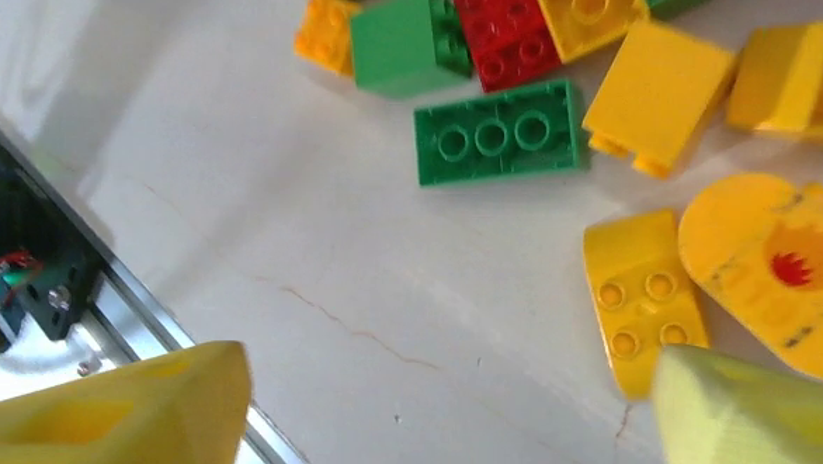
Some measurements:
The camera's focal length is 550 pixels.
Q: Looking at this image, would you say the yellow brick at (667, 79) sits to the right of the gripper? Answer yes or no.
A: yes
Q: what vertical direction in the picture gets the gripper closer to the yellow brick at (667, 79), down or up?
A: up
